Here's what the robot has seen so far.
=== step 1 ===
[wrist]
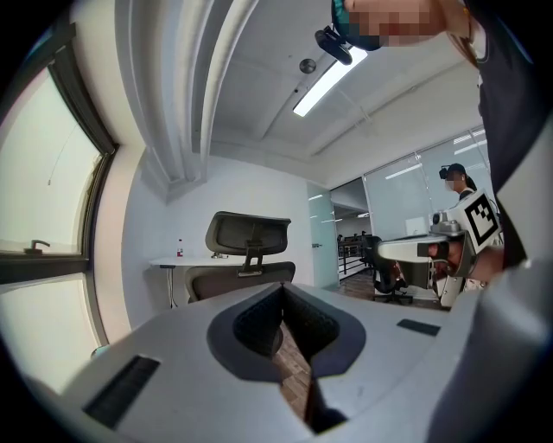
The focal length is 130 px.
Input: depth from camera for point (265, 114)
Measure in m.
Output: 2.0 m
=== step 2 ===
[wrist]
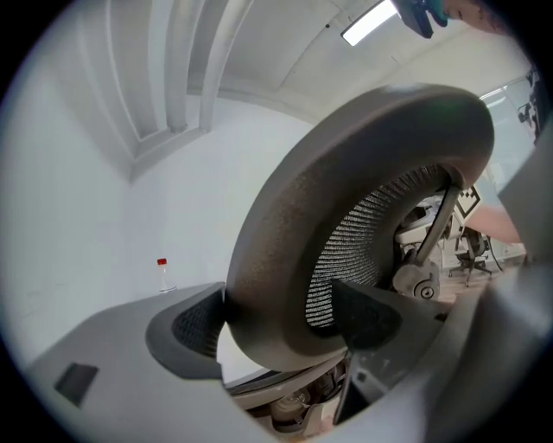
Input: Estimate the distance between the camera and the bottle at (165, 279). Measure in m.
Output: 0.3 m
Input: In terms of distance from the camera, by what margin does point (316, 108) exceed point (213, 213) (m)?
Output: 1.3 m
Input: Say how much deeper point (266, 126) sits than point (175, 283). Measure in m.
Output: 0.6 m
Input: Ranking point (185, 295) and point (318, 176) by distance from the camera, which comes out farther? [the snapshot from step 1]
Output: point (318, 176)
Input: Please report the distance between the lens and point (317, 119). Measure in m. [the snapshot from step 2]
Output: 2.0 m
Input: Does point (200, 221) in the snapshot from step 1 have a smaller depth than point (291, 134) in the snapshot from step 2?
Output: no
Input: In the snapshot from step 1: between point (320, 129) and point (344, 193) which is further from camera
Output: point (344, 193)
